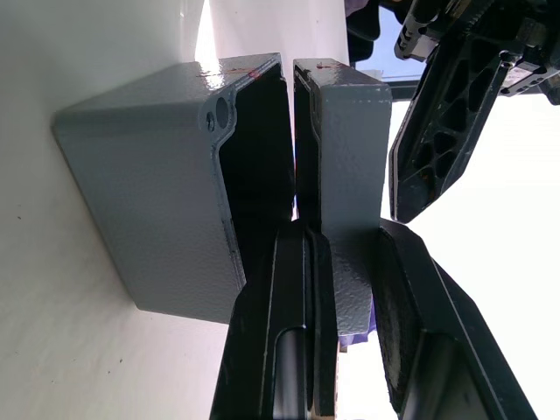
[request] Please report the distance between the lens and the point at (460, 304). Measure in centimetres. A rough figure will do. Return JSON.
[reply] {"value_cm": 6}
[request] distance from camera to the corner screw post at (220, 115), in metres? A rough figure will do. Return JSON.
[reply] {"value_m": 0.08}
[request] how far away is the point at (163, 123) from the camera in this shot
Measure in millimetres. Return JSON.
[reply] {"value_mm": 71}
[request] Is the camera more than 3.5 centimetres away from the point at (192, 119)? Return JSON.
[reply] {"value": true}
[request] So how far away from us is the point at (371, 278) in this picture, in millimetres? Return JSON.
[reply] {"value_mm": 90}
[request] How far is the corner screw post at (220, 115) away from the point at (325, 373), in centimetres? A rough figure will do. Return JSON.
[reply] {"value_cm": 6}
